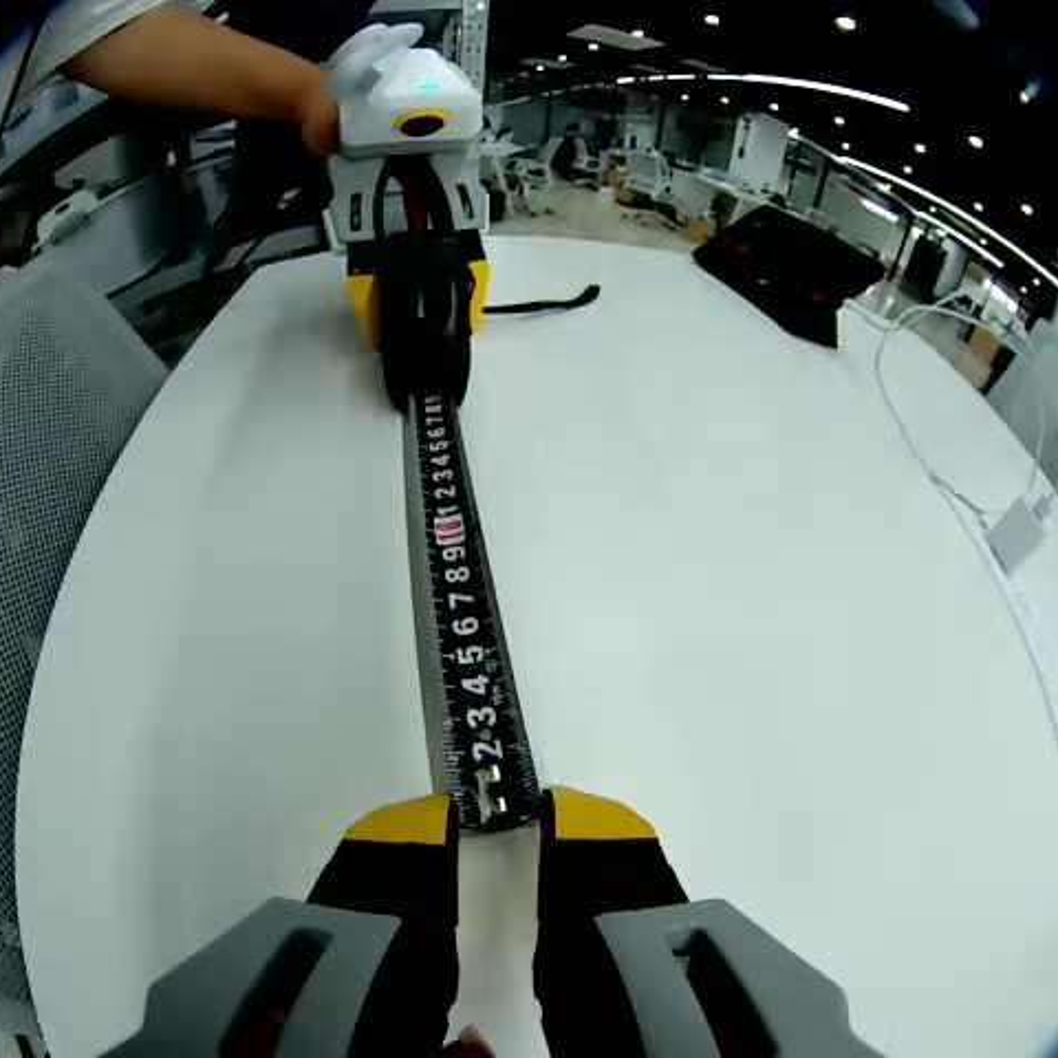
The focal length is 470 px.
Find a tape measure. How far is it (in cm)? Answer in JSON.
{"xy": [463, 660], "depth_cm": 14.4}
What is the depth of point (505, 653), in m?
0.146
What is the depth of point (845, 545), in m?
0.197
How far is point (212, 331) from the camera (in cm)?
31.6
